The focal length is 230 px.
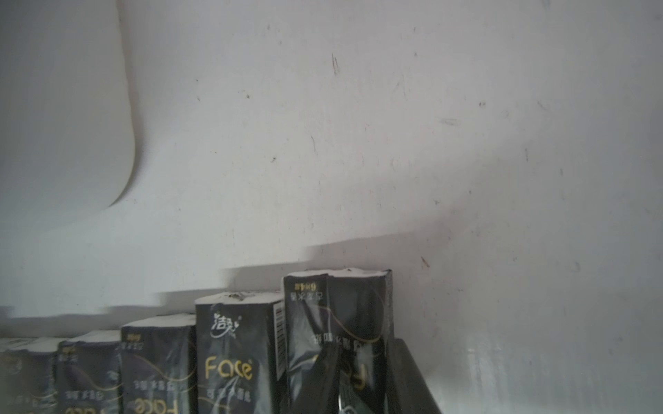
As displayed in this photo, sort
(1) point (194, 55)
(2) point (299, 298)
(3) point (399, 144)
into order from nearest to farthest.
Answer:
(2) point (299, 298)
(3) point (399, 144)
(1) point (194, 55)

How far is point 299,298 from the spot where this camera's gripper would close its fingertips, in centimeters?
3.0

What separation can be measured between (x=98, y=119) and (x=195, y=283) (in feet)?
0.391

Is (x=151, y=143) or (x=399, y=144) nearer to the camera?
(x=399, y=144)

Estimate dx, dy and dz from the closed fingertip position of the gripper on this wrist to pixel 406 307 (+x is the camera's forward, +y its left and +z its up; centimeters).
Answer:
(1.5, -2.6, 1.0)

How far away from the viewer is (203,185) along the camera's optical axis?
5.32 inches

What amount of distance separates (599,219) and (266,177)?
0.490 feet

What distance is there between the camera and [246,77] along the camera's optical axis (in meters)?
0.131

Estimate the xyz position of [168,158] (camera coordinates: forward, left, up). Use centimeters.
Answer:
(14.1, 10.5, 3.1)

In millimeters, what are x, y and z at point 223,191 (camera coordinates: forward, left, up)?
(132, 67, 12)

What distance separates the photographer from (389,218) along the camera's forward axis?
11.1cm

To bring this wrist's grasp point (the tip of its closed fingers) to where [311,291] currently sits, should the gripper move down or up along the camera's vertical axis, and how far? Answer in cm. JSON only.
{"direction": "up", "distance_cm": 2.4}

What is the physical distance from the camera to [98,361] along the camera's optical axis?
11.8 centimetres

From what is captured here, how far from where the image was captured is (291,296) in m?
0.091

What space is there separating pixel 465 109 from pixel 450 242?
0.056m

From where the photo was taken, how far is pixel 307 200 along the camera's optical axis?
0.395 feet

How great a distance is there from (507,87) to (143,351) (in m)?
0.201

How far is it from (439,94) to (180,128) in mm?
146

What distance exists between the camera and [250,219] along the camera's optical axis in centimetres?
12.8

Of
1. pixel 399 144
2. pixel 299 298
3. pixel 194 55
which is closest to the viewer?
pixel 299 298

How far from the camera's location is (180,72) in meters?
0.141

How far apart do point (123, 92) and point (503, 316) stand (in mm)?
242

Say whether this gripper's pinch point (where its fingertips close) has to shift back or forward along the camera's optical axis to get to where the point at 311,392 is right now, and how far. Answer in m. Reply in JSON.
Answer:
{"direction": "back", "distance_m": 0.031}

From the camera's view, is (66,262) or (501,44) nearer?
(501,44)

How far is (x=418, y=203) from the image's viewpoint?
0.109 metres

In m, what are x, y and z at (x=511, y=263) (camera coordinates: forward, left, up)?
(0.099, -0.073, -0.020)

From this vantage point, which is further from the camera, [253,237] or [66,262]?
[66,262]
